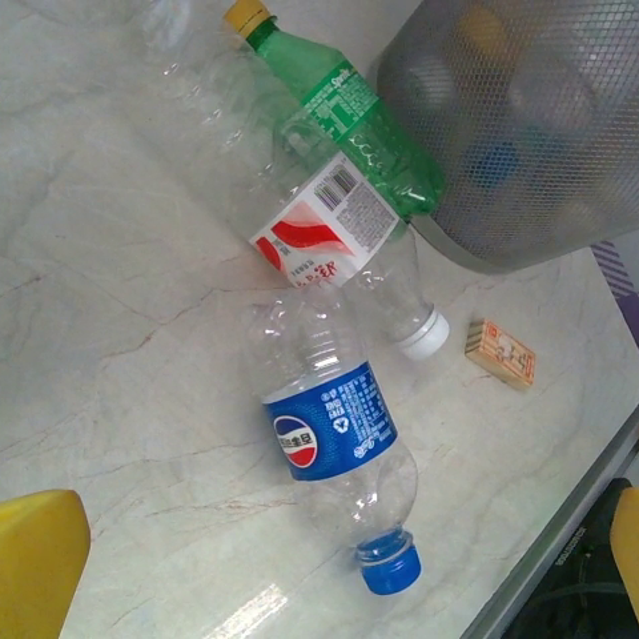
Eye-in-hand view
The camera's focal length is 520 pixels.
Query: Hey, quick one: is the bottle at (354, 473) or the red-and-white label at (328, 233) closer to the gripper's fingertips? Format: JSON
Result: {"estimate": "bottle"}
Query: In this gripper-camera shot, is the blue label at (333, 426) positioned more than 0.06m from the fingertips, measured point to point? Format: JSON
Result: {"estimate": true}
